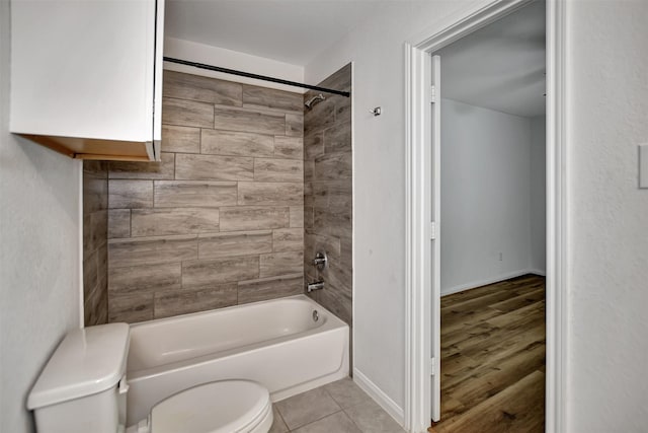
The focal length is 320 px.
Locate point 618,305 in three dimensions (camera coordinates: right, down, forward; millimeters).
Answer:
(915, 277, 981)

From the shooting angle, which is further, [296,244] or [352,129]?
[296,244]

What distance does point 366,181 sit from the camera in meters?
2.12

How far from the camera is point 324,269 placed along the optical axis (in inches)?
104

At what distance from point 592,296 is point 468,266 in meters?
3.55

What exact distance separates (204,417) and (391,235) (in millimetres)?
1308

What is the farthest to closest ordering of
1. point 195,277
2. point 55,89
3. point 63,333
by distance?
1. point 195,277
2. point 63,333
3. point 55,89

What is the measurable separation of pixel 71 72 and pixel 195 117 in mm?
1747

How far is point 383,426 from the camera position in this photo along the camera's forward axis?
5.94 ft

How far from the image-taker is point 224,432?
122 centimetres

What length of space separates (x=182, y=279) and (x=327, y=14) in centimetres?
225

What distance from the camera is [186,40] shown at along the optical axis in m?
2.49

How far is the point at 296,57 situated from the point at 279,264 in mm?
1855

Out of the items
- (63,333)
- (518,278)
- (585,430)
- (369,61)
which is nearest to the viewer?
(585,430)

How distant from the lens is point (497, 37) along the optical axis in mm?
2395

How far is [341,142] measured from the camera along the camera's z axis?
2.38m

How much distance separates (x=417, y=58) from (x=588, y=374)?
156cm

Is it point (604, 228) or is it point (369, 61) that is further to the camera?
point (369, 61)

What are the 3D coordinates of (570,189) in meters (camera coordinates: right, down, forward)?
(0.84, -0.09, 1.08)

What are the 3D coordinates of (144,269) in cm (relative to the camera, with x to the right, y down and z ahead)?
(-139, 41, 245)

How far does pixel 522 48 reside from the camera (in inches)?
101

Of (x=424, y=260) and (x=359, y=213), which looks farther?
(x=359, y=213)

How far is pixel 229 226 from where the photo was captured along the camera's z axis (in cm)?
272
